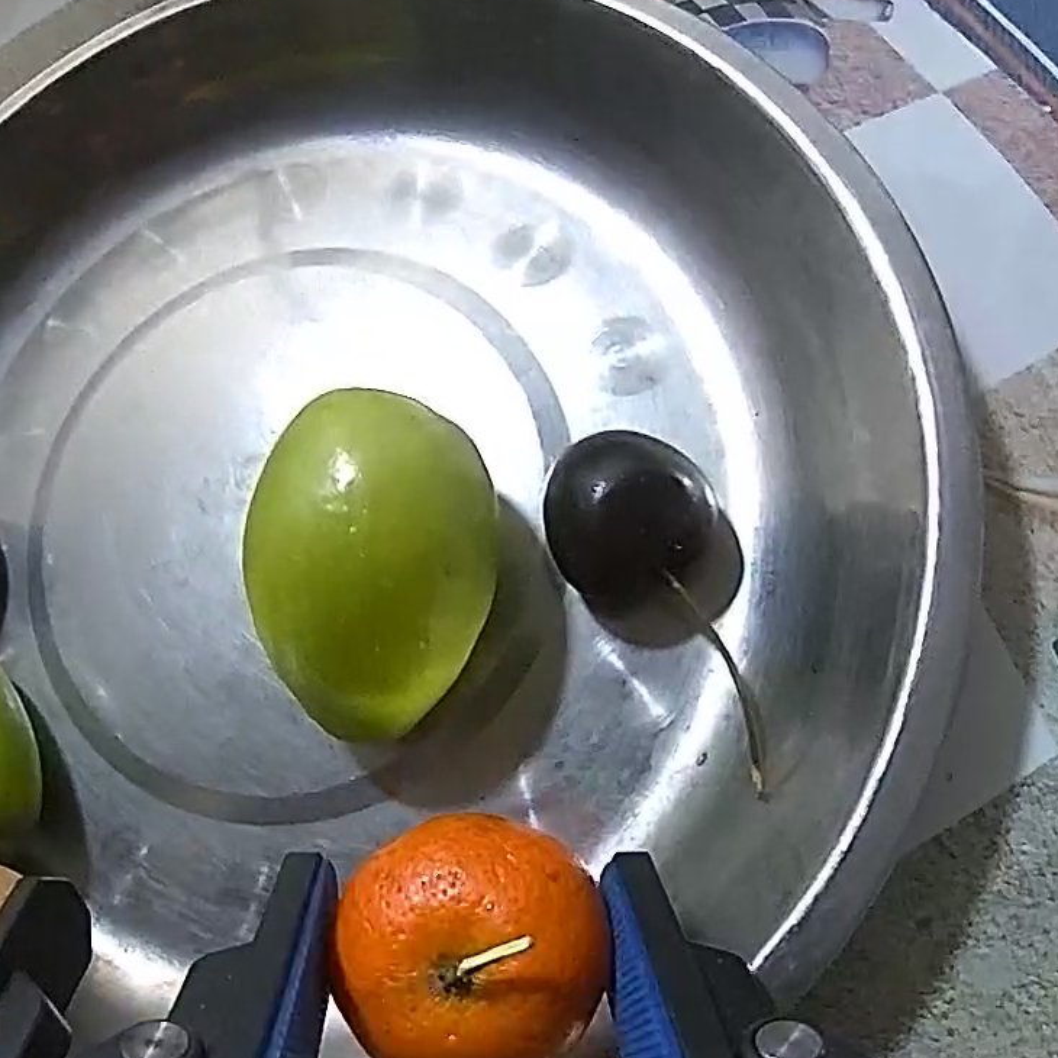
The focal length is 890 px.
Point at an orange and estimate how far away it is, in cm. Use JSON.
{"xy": [458, 1018], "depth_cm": 9.9}
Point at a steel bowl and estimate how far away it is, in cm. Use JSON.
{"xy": [506, 193], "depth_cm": 16.0}
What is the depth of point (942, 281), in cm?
14.1
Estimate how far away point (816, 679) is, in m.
0.125
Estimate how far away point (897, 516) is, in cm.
11.4
